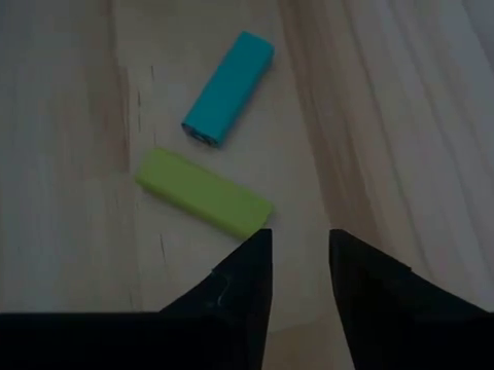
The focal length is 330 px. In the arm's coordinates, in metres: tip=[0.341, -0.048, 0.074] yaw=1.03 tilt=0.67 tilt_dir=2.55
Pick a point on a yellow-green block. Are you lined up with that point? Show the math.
Yellow-green block: pixel (203, 191)
Going straight down, the gripper lands at: (280, 264)
Error right in the image ~ -0.043 m
Error up in the image ~ 0.037 m
Image right, in the arm's axes = (cos(yaw), sin(yaw)) = (cos(1.03), sin(1.03)) = (0.515, 0.857)
Image up, in the arm's axes = (-sin(yaw), cos(yaw)) = (-0.857, 0.515)
Move = error right * image right + error up * image up = -0.043 * (0.515, 0.857) + 0.037 * (-0.857, 0.515) = (-0.054, -0.018) m
New position = tip + move = (0.341, -0.048) + (-0.054, -0.018) = (0.287, -0.066) m
Length of the move = sqrt((-0.054)**2 + (-0.018)**2) = 0.057 m
Lined up (within 0.02 m)? 0.057 >= 0.02, so no
